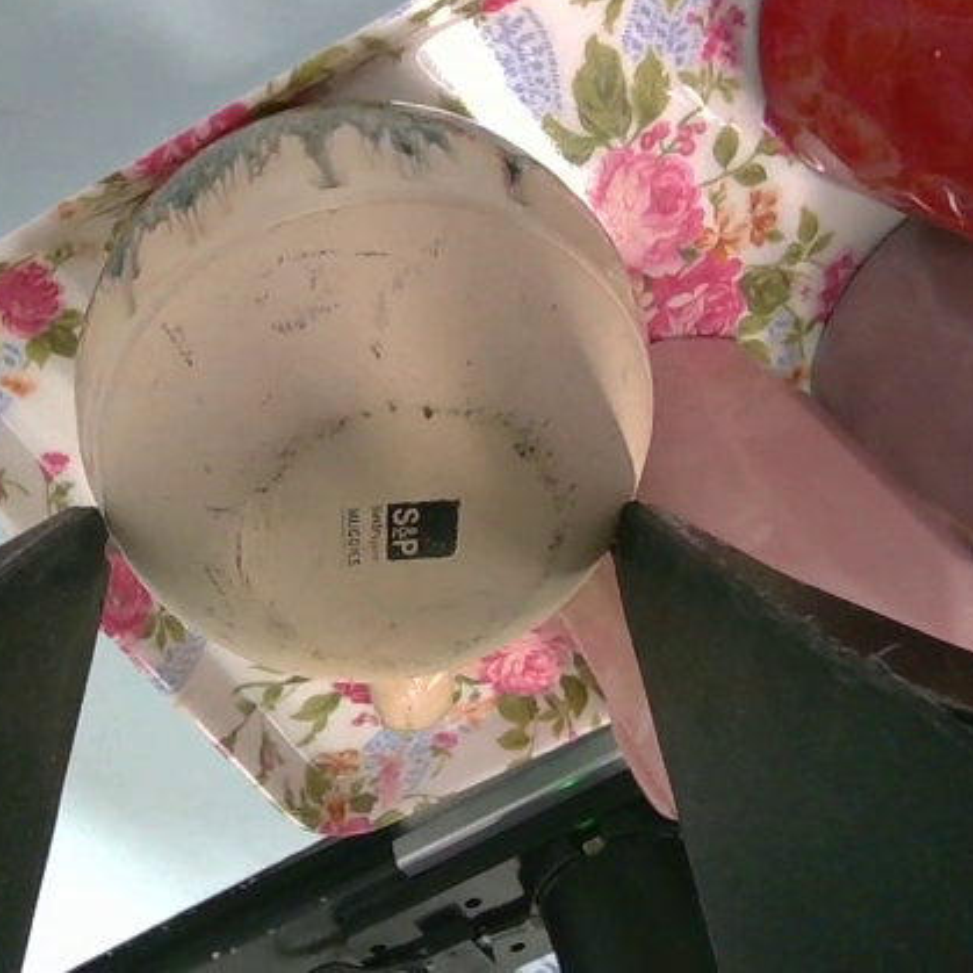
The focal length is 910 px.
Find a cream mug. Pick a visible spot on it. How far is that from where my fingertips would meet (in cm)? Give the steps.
Where the fingertips would meet: pixel (358, 524), depth ≈ 14.9 cm
Cream mug: pixel (363, 368), depth ≈ 11.7 cm
Ahead = object depth - fingertip depth = 11.7 - 14.9 = -3.2 cm
Right of the fingertips ≈ 0.1 cm
Down from the fingertips ≈ -2.4 cm
Distance = √(ahead² + right² + down²) = √((-3.2)² + 0.1² + (-2.4)²) = 4.0 cm
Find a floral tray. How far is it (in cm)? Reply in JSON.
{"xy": [595, 42], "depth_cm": 18.7}
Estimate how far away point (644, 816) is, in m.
0.314
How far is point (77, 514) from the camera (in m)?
0.139
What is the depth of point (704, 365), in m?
0.214
